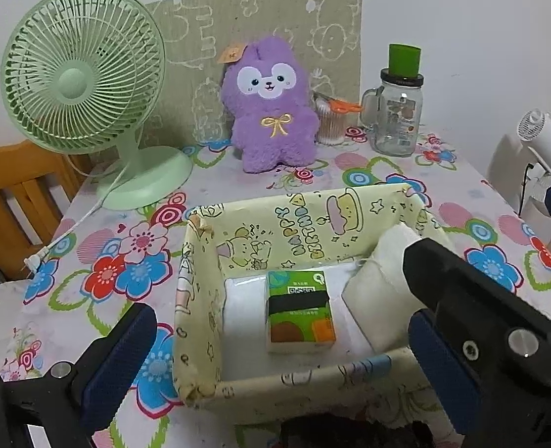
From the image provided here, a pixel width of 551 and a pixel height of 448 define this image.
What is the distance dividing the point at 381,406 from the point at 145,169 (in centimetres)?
45.7

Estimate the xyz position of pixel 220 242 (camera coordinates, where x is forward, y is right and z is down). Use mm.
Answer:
(263, -48, 17)

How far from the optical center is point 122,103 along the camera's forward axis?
297 millimetres

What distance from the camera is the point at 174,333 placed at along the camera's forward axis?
159 mm

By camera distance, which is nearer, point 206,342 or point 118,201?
point 206,342

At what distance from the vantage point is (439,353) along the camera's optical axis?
0.067 metres

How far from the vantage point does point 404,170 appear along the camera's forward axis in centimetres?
45.0

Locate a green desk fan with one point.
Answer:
(84, 90)

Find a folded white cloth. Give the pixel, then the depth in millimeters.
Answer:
[376,294], 227 millimeters

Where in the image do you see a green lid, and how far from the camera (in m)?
(405, 61), 0.382 m

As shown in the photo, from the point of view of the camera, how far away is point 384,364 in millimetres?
138

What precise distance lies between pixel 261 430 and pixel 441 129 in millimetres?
688

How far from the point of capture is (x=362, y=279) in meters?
0.244

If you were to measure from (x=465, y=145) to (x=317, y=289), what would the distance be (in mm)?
643

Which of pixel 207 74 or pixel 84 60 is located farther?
pixel 207 74

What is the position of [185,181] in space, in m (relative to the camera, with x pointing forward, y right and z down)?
(0.463, -0.142, -0.066)

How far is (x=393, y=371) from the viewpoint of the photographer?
142 millimetres

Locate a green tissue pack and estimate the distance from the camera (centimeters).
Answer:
(299, 310), 24.0 centimeters

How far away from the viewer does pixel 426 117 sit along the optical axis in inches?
23.04

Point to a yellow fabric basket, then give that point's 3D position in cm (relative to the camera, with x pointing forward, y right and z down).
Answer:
(198, 269), at (21.6, -5.6, 3.3)

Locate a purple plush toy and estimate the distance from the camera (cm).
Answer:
[270,105], 42.1 cm

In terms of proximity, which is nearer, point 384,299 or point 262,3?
point 384,299

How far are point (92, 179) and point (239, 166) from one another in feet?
0.940
